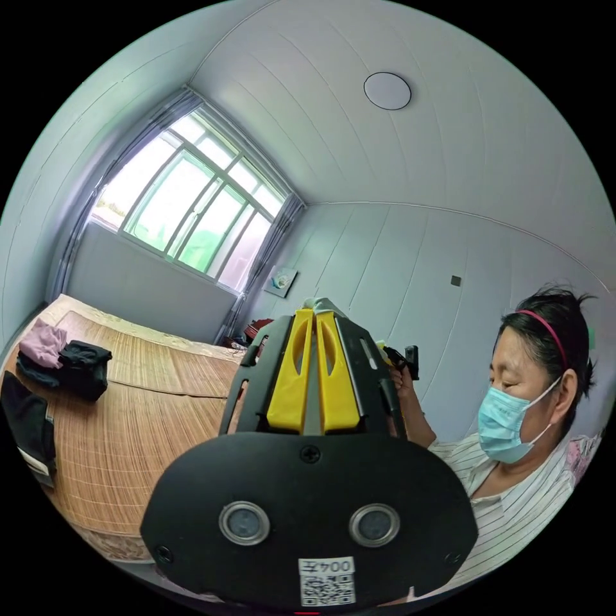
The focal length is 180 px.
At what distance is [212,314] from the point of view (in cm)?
280.0

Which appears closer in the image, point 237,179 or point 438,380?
point 438,380

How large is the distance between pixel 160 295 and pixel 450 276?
3.852m

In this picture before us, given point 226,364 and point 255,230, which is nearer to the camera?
point 226,364

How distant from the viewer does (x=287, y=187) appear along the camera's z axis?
314.2 centimetres

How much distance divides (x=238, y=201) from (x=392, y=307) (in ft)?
9.826

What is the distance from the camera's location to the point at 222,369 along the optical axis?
5.391 ft

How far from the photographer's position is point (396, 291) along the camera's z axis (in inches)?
84.77

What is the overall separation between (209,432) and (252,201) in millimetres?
3403

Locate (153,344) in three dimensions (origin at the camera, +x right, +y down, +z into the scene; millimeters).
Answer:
(-1379, 273, 1221)

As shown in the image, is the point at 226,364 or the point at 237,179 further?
the point at 237,179

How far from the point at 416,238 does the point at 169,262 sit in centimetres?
349.7

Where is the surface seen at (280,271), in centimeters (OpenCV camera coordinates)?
(-52.8, -76.4, 325.7)

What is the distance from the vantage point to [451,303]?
1.757m

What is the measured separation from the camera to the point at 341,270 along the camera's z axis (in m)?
2.646

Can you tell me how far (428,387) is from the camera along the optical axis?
5.398ft

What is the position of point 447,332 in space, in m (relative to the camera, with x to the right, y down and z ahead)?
(1.574, 0.221, 1.704)

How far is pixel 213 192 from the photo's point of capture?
223.8cm

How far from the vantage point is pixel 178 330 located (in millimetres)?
2344

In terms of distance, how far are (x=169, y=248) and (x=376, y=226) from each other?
10.303 ft

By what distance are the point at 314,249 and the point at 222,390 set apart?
260.3 cm
